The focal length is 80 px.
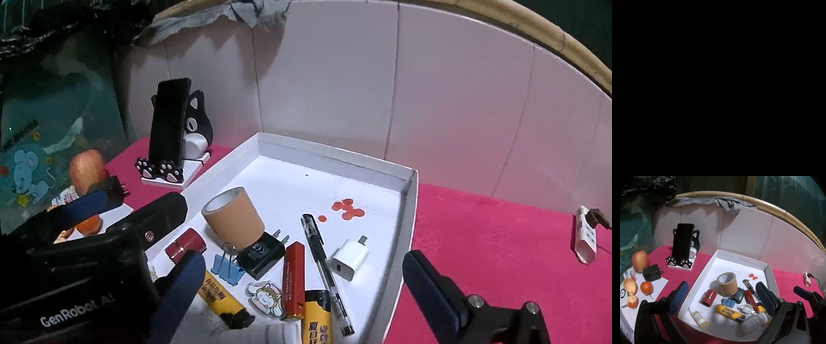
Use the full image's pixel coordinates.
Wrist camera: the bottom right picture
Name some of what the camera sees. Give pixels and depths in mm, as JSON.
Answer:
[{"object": "white tray", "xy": [702, 277], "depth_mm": 238}]

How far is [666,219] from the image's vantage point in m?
0.295

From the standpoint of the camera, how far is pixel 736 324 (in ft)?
0.510

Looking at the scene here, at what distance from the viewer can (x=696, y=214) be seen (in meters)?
0.285

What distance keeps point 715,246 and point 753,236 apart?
0.552 feet

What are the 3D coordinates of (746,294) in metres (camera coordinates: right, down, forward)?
(0.072, 0.105, 0.225)

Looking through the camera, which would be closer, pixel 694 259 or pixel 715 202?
pixel 715 202

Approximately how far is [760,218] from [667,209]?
16.71 inches

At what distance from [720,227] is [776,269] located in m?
0.372

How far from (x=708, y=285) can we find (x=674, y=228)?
0.308 meters

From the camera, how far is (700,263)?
32.3cm

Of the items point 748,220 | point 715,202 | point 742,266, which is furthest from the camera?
point 742,266

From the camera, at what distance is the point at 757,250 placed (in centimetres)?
34.2

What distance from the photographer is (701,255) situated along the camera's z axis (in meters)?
0.369

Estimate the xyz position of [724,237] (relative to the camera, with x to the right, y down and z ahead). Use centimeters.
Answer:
(0.7, -9.4, 33.0)

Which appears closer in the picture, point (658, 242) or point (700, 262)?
point (700, 262)

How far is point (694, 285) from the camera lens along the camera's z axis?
19.4 centimetres

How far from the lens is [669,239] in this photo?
1.168 ft
